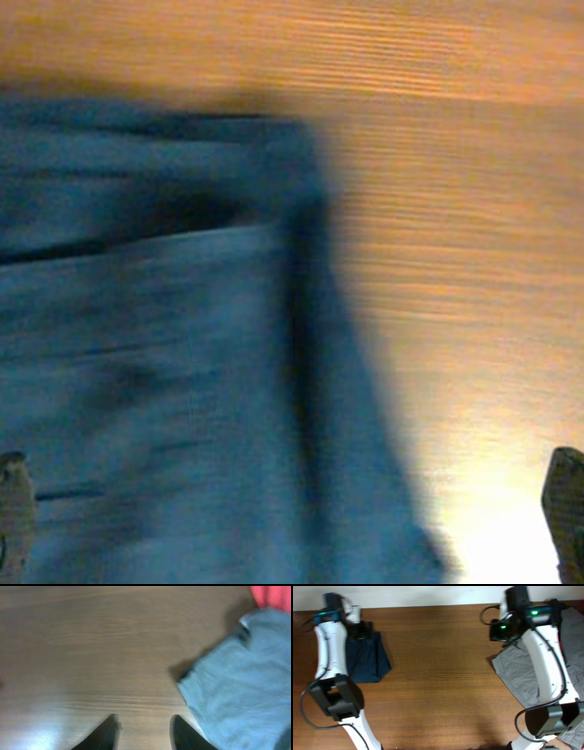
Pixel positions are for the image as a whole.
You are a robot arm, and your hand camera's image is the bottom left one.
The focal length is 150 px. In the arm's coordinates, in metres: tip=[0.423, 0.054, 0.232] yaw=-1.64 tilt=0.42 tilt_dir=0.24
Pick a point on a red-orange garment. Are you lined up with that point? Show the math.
Red-orange garment: at (273, 594)
Spot straight below the gripper: (159, 680)
Offset right in the picture ≈ 0.214 m
Offset up in the picture ≈ 0.169 m
Picture right, in the arm's axes = (cos(yaw), sin(yaw)) = (cos(-1.64), sin(-1.64)) = (-0.069, -0.998)
Picture up, in the arm's axes = (-sin(yaw), cos(yaw)) = (0.998, -0.069)
Move = offset right × picture right + offset up × picture up = 0.214 × (-0.069, -0.998) + 0.169 × (0.998, -0.069) = (0.154, -0.225) m
New position = tip + move = (0.423, 0.054) + (0.154, -0.225) = (0.577, -0.171) m
Length of the move = √(0.154² + (-0.225)²) = 0.273 m
Lined up (within 0.02 m)? 0.273 ≥ 0.02, so no
